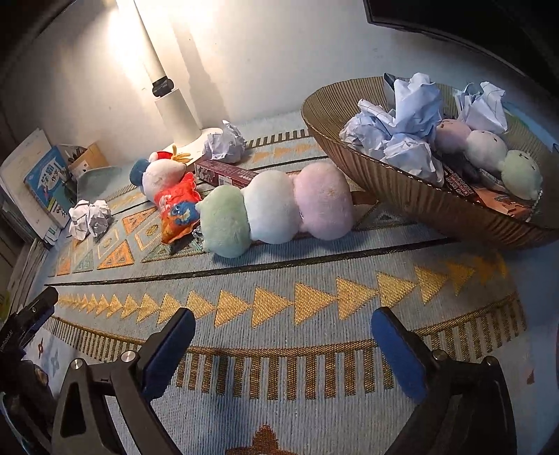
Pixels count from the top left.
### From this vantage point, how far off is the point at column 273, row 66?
Looks like 26.3 cm.

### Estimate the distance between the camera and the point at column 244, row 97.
The camera is 31.0 cm from the point at column 244, row 97.

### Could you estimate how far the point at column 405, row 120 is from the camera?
Somewhere near 10.3 cm.

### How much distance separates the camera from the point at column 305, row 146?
Depth: 23.9 cm.

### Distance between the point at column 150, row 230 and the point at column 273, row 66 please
About 31.4 cm, straight-line.

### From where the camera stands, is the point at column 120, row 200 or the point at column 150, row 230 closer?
That would be the point at column 150, row 230.

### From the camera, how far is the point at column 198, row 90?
About 29.1 cm.

